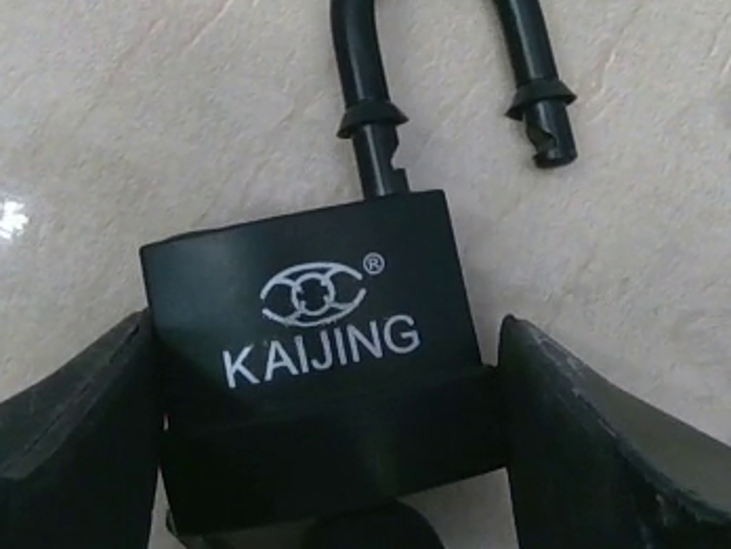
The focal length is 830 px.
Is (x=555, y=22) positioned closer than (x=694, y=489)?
No

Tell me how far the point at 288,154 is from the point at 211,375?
0.162 ft

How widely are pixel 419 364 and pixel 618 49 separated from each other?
3.12 inches

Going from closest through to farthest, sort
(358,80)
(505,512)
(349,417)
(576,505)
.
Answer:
(576,505), (505,512), (349,417), (358,80)

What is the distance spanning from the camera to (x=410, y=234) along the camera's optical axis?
5.28 inches

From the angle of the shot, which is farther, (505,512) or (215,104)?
(215,104)

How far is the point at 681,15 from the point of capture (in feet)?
0.538

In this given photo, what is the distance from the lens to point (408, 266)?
0.133 m

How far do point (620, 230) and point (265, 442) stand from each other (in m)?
0.083

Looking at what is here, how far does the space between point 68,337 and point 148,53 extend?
0.056 m

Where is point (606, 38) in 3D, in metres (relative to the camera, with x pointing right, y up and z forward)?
(0.048, 0.047, 0.163)

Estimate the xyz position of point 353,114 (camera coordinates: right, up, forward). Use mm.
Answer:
(-2, 28, 146)

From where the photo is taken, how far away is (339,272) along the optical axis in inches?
5.14

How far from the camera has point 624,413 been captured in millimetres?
98

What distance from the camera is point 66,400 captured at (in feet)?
0.320

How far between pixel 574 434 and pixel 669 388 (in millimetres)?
77

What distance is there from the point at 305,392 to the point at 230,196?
47mm

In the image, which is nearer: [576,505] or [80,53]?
[576,505]

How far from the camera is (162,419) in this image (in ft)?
0.328

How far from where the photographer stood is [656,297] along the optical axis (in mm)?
164

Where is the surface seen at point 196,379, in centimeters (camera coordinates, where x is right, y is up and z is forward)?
(-2.5, -1.5, 12.1)

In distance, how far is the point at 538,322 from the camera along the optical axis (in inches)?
6.37

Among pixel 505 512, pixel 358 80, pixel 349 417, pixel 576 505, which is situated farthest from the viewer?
pixel 358 80
